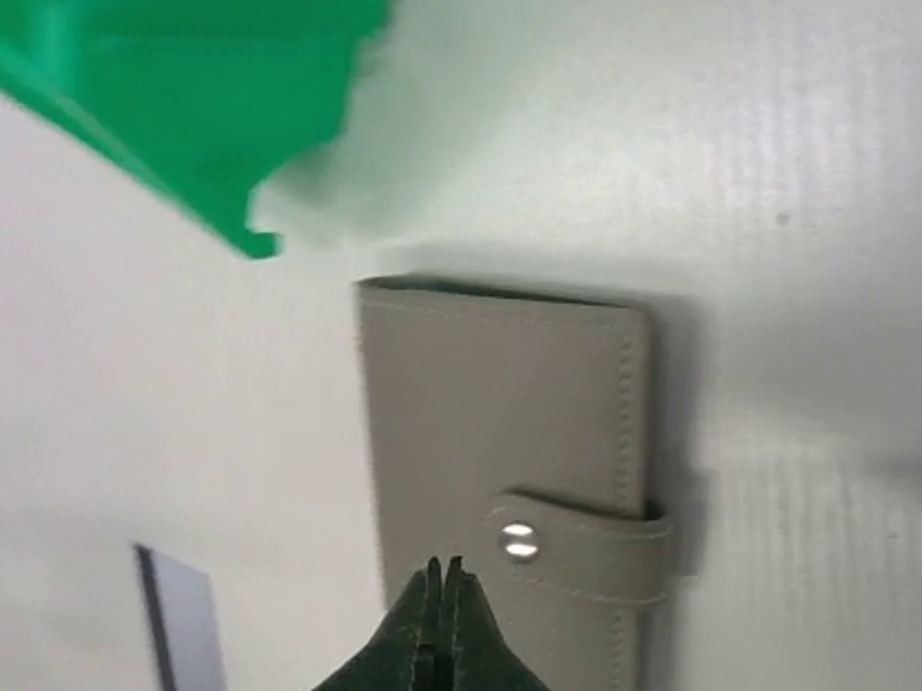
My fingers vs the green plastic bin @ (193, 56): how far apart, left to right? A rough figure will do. 0.05 meters left
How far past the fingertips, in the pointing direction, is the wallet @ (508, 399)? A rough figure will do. 0.05 meters
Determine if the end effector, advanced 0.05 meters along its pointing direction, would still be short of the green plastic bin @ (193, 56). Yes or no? yes
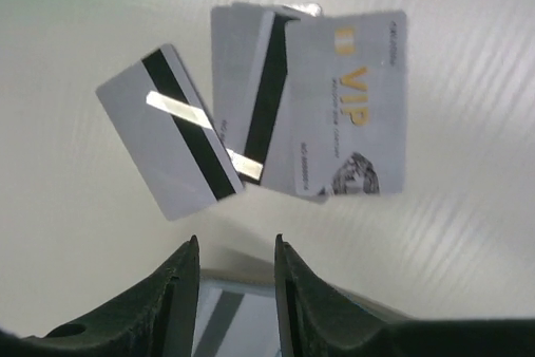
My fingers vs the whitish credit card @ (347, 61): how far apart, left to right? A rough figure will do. 0.05 meters right
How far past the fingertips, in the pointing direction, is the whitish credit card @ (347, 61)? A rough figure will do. 0.09 meters
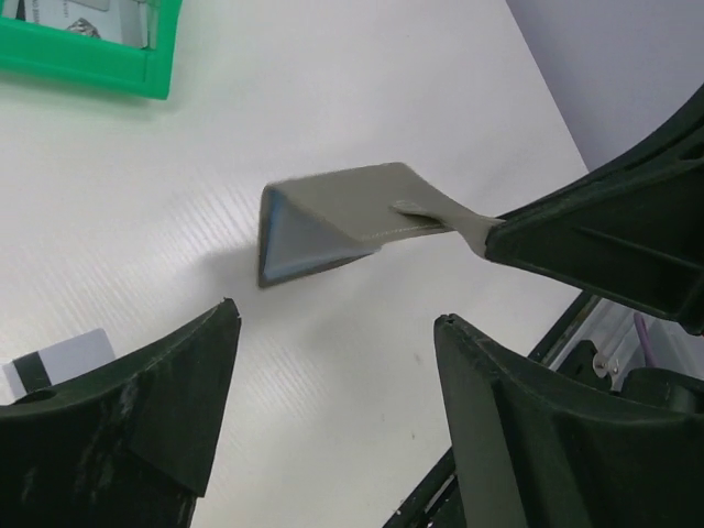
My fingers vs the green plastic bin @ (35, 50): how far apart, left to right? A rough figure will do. 0.18 meters left
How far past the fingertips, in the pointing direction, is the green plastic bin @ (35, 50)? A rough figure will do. 0.17 meters
